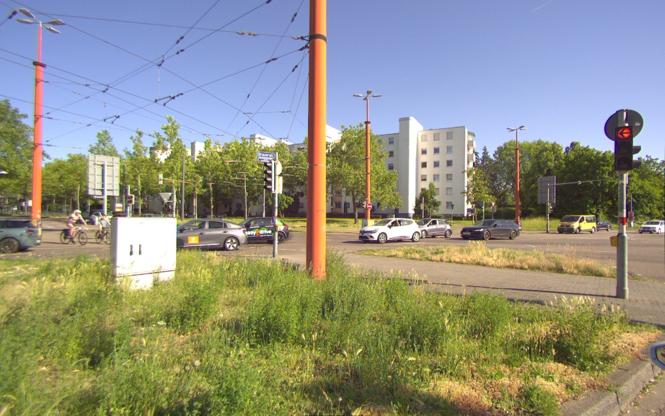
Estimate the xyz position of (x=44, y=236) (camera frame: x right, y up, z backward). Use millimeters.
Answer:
(-12775, -1098, -14974)

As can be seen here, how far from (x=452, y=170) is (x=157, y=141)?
53968 mm

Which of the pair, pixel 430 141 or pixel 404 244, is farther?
pixel 430 141

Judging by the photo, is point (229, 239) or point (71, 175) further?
point (71, 175)

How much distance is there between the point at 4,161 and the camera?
55019 millimetres

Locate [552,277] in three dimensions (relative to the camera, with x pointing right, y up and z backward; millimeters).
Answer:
(5344, -1574, -8395)

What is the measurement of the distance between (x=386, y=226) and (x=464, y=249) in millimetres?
7491

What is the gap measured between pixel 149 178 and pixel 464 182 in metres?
65.6

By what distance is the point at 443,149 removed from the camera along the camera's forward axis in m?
71.1

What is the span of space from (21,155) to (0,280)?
70305mm

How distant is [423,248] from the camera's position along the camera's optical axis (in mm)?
13548

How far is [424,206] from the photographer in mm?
58865

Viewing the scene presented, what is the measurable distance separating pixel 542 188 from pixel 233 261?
4437cm

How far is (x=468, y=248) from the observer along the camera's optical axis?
12468 mm

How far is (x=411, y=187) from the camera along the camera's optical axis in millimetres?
71577

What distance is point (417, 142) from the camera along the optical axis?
242 ft

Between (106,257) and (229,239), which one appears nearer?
(106,257)

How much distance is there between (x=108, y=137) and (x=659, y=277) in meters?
67.0

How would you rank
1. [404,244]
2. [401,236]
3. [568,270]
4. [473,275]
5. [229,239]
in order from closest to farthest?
[473,275]
[568,270]
[229,239]
[404,244]
[401,236]

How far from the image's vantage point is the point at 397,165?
249 feet

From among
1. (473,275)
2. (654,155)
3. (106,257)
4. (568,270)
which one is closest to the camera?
(106,257)

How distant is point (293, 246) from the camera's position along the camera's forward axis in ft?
53.7

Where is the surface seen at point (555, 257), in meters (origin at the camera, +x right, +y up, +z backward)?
(6.68, -1.35, -10.35)
